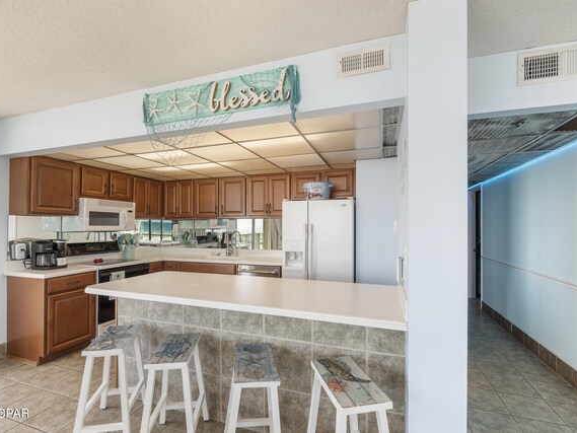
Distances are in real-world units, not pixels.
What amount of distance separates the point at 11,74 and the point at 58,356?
2.50 metres

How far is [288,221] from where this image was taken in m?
3.58

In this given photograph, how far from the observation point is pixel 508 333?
3.82m

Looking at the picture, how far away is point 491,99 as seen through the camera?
1.65 m

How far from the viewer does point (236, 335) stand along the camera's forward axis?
6.30 ft

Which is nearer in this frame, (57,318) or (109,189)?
(57,318)

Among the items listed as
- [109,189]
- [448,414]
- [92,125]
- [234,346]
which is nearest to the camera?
[448,414]

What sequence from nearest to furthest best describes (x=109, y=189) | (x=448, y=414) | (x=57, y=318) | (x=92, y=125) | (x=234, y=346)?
(x=448, y=414), (x=234, y=346), (x=92, y=125), (x=57, y=318), (x=109, y=189)

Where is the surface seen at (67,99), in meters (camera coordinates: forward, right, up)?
(2.27, -1.72, 0.91)

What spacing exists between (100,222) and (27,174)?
2.89ft

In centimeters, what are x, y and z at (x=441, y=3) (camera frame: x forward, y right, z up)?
(131, 66, 92)

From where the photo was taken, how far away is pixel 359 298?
5.95 feet

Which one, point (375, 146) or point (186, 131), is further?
point (375, 146)

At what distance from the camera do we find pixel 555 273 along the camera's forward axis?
9.39ft

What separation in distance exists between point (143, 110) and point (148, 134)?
0.17 metres

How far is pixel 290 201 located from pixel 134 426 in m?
2.54

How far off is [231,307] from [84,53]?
5.42 ft

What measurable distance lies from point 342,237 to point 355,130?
1.36 m

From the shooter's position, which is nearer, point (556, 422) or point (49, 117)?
point (556, 422)

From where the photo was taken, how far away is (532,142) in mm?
2614

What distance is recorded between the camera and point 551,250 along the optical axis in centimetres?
293

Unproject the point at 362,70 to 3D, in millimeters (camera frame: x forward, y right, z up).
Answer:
(1635, 401, 794)

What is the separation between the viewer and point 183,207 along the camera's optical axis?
4648 mm
